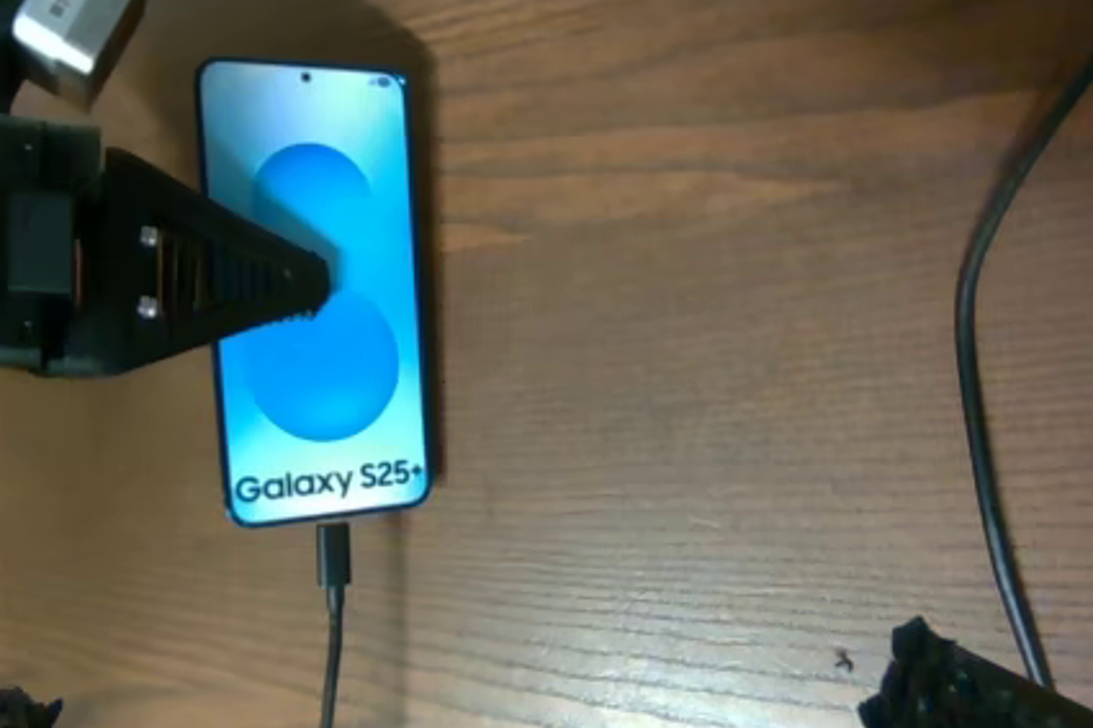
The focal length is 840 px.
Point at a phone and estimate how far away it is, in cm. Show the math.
Location: (304, 124)
Endpoints: (300, 64), (331, 516)
Span in the image = sqrt((331 - 300)^2 + (516 - 64)^2) = 453 px
True span: about 15.6 cm
Depth = focal length * true span / span in the image = 840 * 15.6 / 453 = 28.9 cm
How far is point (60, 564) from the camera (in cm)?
42.0
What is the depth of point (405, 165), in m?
0.298
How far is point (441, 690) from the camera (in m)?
0.322
